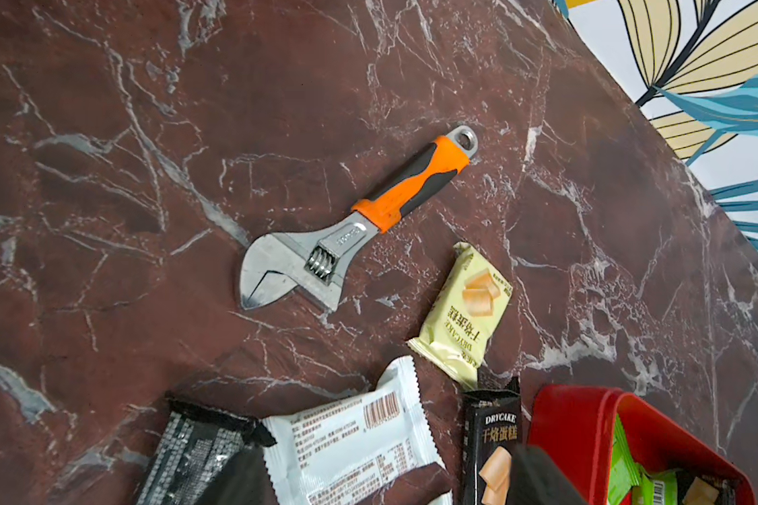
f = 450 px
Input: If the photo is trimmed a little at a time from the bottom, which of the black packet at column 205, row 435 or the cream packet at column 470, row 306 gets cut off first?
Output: The black packet.
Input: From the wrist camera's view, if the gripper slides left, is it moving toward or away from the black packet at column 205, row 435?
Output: Toward.
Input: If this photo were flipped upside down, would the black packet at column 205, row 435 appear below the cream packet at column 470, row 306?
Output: No.
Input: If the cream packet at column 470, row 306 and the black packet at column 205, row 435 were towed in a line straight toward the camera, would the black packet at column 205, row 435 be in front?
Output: Yes.
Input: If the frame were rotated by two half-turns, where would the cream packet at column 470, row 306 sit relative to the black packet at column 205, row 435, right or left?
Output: Right.
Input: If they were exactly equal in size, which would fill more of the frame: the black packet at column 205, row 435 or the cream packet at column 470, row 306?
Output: The black packet.
